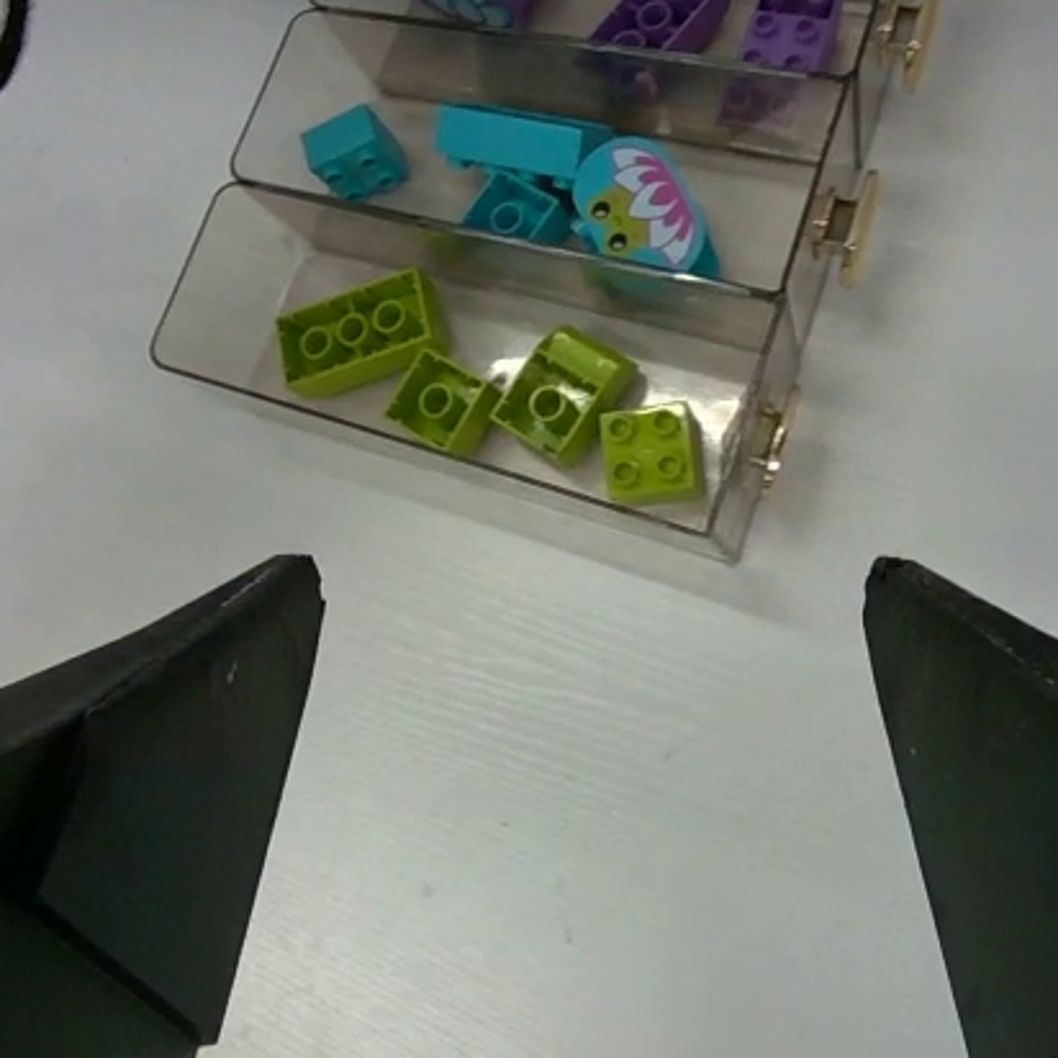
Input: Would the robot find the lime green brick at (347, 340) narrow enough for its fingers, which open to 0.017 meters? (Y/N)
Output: N
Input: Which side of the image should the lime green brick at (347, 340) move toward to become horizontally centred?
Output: right
